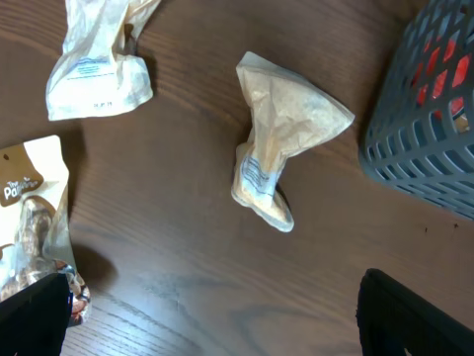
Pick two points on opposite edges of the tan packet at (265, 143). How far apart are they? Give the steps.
Actual span: about 16.8 cm
Edge pixels: (235, 198), (303, 78)
Apparent span = sqrt((303 - 235)^2 + (198 - 78)^2) = 138 px
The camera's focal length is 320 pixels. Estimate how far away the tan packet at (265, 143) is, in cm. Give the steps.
Depth = focal length * actual span / apparent span = 320 * 16.8 / 138 = 39.0 cm
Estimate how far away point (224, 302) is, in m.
0.379
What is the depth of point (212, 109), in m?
0.410
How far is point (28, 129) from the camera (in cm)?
40.4
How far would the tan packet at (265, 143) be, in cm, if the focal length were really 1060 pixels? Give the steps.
Depth = focal length * actual span / apparent span = 1060 * 16.8 / 138 = 129.0 cm
